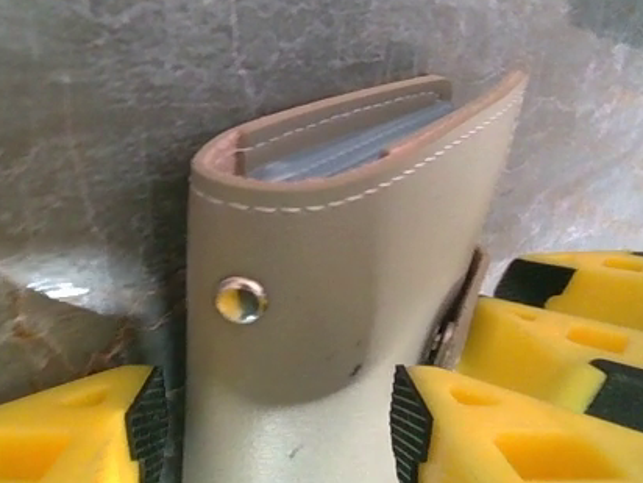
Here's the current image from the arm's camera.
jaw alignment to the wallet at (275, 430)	Left: 0 millimetres / down: 4 millimetres.
